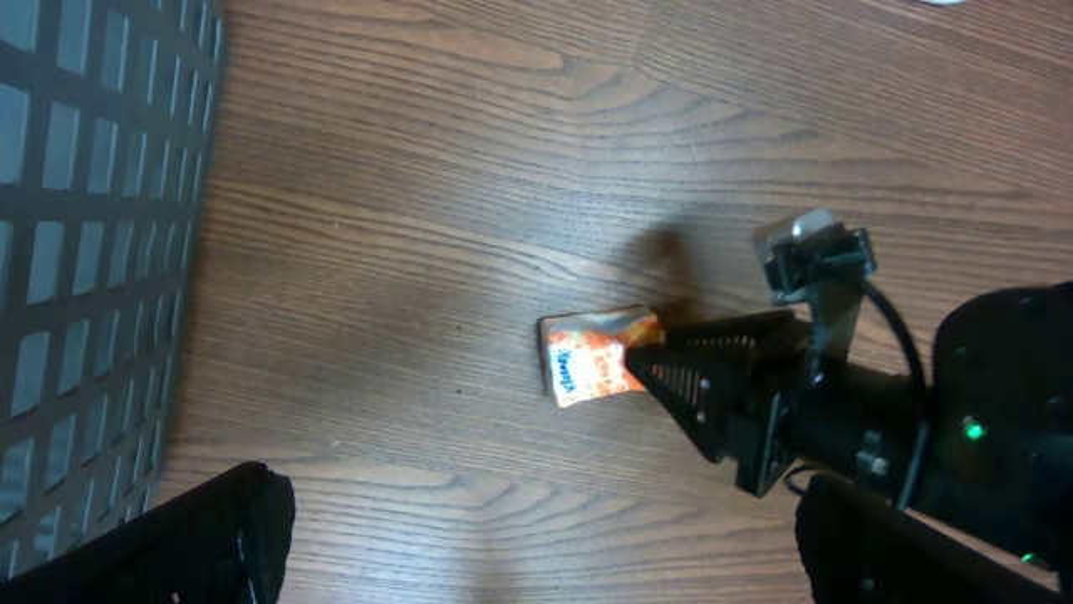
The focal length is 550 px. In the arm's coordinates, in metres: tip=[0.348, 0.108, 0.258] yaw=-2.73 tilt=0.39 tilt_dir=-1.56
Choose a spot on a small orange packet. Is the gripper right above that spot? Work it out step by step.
Small orange packet: at (587, 338)
Where the gripper would land: (474, 314)
Gap right in the picture ≈ 0.070 m
Gap up in the picture ≈ -0.012 m
Picture right, in the arm's axes = (cos(yaw), sin(yaw)) = (cos(-2.73), sin(-2.73)) = (-0.916, -0.400)
Picture up, in the arm's axes = (-sin(yaw), cos(yaw)) = (0.400, -0.916)
Move = gap right * picture right + gap up * picture up = 0.070 * (-0.916, -0.400) + (-0.012) * (0.400, -0.916) = (-0.069, -0.017) m
Goal = tip + move = (0.348, 0.108) + (-0.069, -0.017) = (0.279, 0.091) m
Length of the move = sqrt((-0.069)^2 + (-0.017)^2) = 0.071 m
Lined up (within 0.02 m)? 0.071 >= 0.02, so no
